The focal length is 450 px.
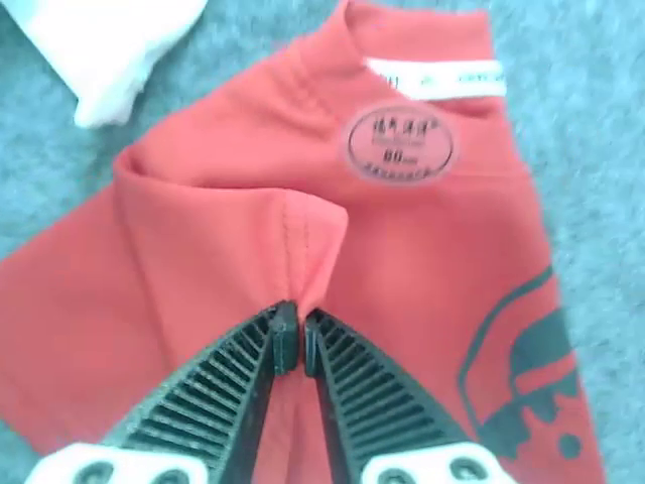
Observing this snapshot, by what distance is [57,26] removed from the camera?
140 millimetres

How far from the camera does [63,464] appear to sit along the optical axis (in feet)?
0.234

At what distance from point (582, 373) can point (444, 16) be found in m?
0.154

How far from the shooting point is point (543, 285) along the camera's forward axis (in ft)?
0.538

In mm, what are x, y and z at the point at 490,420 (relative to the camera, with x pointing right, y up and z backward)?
(61, -69, -176)

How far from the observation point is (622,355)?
7.73 inches

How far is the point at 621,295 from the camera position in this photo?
0.192 meters

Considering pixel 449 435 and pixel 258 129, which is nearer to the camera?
pixel 449 435

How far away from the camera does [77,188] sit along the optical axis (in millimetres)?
154

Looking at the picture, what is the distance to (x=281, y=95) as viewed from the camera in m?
0.143

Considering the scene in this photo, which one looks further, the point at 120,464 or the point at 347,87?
the point at 347,87

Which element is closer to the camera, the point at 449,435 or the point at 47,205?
the point at 449,435

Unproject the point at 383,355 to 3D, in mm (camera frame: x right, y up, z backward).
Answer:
(12, -27, -108)

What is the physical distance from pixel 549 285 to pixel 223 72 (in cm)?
13.7

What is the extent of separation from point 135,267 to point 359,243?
74mm

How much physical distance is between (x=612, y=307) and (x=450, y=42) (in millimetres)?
129

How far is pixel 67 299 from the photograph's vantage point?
0.151m
